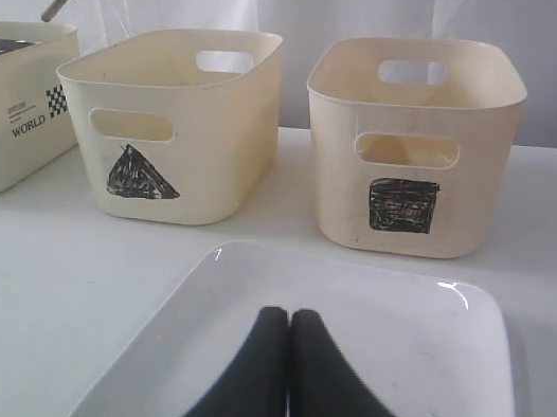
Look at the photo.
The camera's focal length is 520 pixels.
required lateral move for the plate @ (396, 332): Right.
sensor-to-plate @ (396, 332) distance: 37.2 centimeters.
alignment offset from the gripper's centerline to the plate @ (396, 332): 7.9 centimeters to the right and 14.3 centimeters down.
